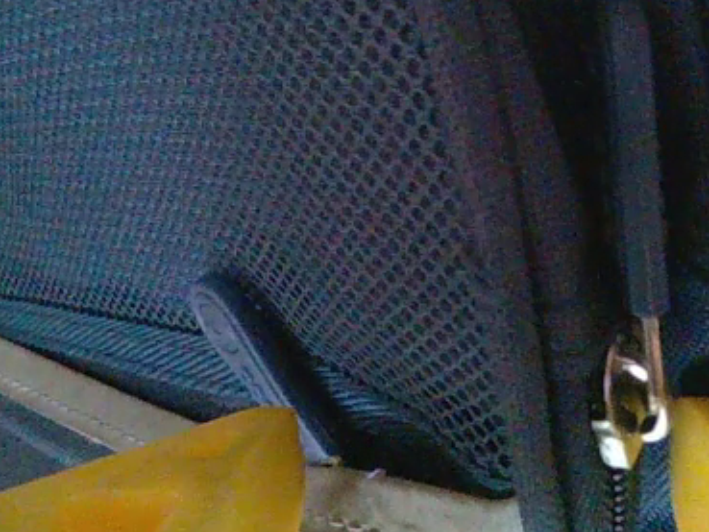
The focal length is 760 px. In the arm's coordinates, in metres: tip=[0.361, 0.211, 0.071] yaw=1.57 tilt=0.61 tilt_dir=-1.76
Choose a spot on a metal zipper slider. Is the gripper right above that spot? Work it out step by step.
Metal zipper slider: at (631, 398)
Spot straight below the gripper: (483, 443)
Error right in the picture ≈ 0.016 m
Error up in the picture ≈ 0.011 m
Picture right, in the arm's axes = (cos(yaw), sin(yaw)) = (cos(1.57), sin(1.57)) = (0.001, 1.000)
Picture up, in the arm's axes = (-sin(yaw), cos(yaw)) = (-1.000, 0.001)
Move = error right × picture right + error up × picture up = 0.016 × (0.001, 1.000) + 0.011 × (-1.000, 0.001) = (-0.011, 0.016) m
New position = tip + move = (0.361, 0.211) + (-0.011, 0.016) = (0.350, 0.227) m
Length of the move = √((-0.011)² + 0.016²) = 0.019 m
Lined up (within 0.02 m)? 0.019 < 0.02, so yes
